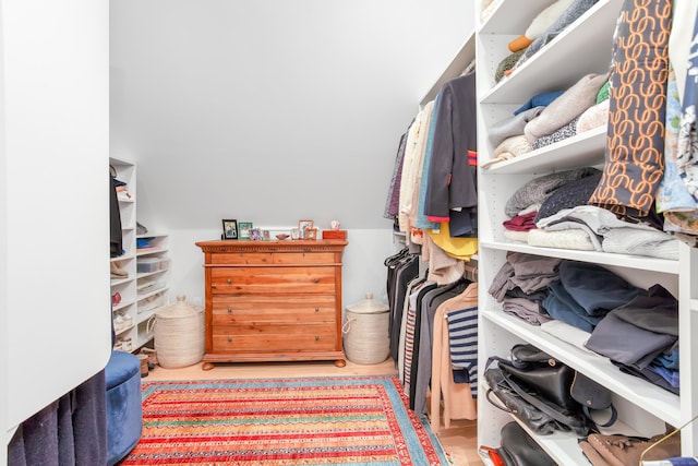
Q1. Does the wicker basket at (179, 334) stretch wider than 24 cm? Answer yes or no.
A1. Yes

Q2. From where this photo was taken, how far away is the black handbag at (548, 392)? Round it.
A2. About 157 cm from the camera.

Q3. Could you estimate how far the wicker basket at (179, 334) is from the camera? Round it.
A3. Its depth is about 302 cm.

